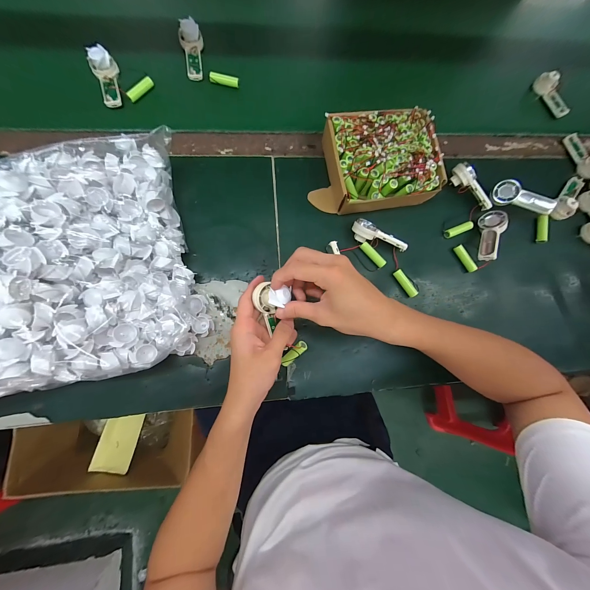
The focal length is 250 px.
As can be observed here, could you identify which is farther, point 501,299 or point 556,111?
point 556,111

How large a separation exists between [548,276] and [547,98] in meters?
0.375

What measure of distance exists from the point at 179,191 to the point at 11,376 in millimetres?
318

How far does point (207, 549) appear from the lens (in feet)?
0.977

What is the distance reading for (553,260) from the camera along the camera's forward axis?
0.445 meters

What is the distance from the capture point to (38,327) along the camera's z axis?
0.889ft

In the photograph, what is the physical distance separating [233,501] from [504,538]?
11.39 inches

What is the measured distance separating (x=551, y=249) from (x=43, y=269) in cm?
75.1

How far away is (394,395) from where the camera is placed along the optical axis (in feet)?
3.756

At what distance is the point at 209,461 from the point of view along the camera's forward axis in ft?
0.935

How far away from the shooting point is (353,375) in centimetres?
39.5

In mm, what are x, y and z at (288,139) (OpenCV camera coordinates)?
(-11, -267, 431)

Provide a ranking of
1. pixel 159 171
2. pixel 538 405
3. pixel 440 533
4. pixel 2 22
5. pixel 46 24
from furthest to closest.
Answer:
pixel 46 24
pixel 2 22
pixel 159 171
pixel 538 405
pixel 440 533

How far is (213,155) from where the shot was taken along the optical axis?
415mm

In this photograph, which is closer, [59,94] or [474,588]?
[474,588]

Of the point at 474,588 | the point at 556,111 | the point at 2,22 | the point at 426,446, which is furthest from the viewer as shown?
the point at 426,446

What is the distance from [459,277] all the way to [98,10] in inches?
46.76

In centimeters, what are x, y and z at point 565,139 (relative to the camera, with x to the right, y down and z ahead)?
(52.4, -30.2, 48.5)

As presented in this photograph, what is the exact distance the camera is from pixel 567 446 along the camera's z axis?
23.5cm

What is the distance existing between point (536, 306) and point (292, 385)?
17.86 inches

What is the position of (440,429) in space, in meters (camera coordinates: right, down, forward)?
(0.608, 0.564, 1.049)

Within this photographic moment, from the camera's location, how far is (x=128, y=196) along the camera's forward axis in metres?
0.320

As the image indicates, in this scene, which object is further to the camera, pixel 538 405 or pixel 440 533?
pixel 538 405
